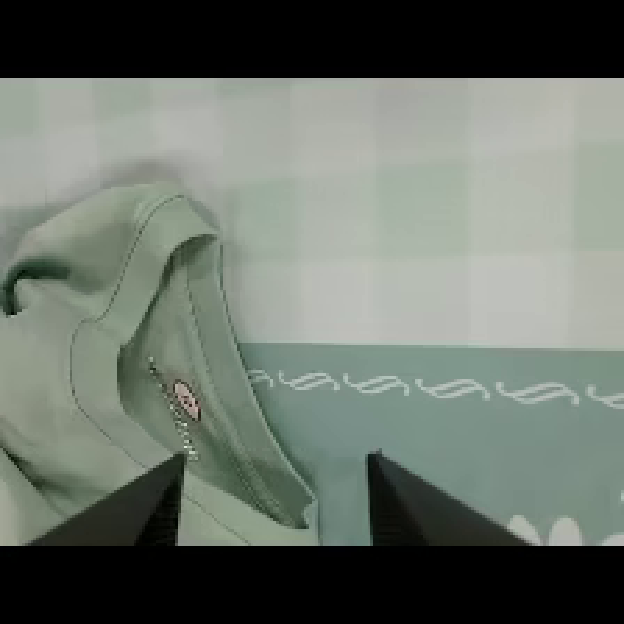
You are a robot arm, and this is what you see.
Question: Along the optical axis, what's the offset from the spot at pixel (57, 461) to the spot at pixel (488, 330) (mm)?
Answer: -84mm

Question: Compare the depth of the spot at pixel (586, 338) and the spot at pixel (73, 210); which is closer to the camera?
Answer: the spot at pixel (586, 338)

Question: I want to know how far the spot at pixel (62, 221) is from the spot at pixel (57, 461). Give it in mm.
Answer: 134mm

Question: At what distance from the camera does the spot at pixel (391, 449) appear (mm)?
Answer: 307mm

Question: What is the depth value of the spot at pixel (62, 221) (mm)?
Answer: 348mm

